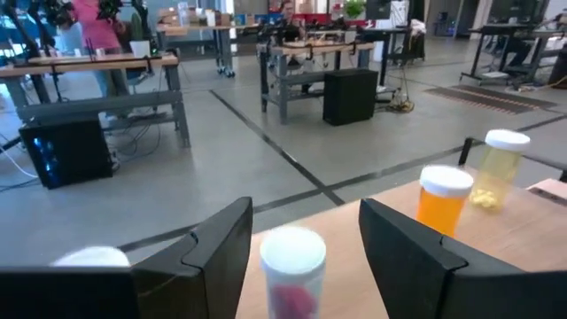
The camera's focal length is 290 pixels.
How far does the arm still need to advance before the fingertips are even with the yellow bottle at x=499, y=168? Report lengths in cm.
Estimated 10.8 cm.
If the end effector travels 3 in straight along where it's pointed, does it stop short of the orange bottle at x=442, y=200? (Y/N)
N
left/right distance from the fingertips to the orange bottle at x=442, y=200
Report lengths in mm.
My estimate is 75 mm to the right.
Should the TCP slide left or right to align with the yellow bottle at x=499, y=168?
Right, judging by the image.
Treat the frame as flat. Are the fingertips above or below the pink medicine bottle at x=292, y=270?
The fingertips appear above the pink medicine bottle at x=292, y=270 in the frame.
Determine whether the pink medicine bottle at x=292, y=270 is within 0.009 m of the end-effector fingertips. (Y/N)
N
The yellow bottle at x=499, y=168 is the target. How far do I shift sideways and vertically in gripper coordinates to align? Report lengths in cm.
Go 15.4 cm to the right and 2.4 cm down.
